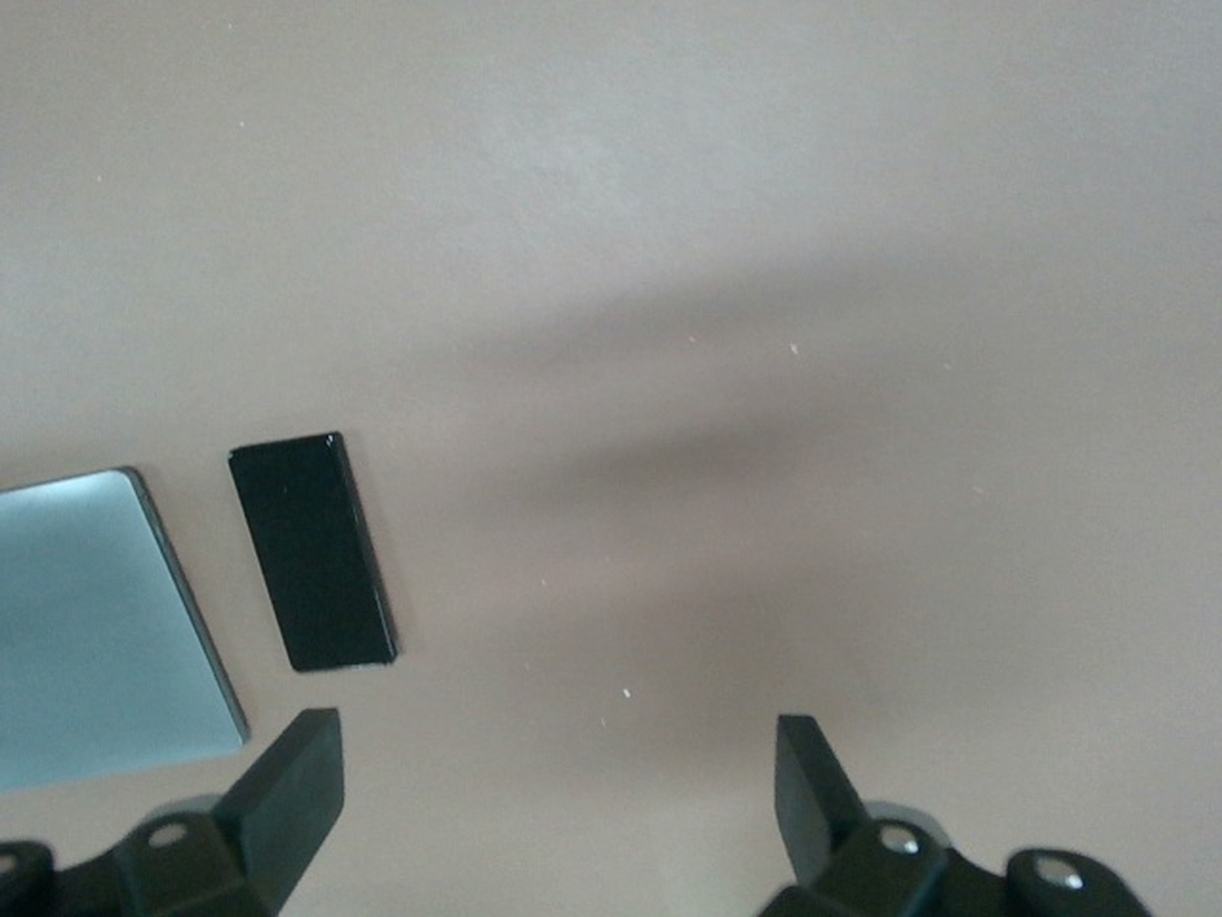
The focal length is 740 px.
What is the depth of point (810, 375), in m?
0.43
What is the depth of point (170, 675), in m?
0.50
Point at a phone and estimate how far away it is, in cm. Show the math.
Location: (310, 551)
Opposite edges: (282, 439), (347, 667)
Size in the image = √((347 - 282)² + (667 - 439)²) = 237 px
Physical size ≈ 16.1 cm
Distance = focal length · physical size / size in the image = 740 · 16.1 / 237 = 50.3 cm
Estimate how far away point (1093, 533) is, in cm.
45.4
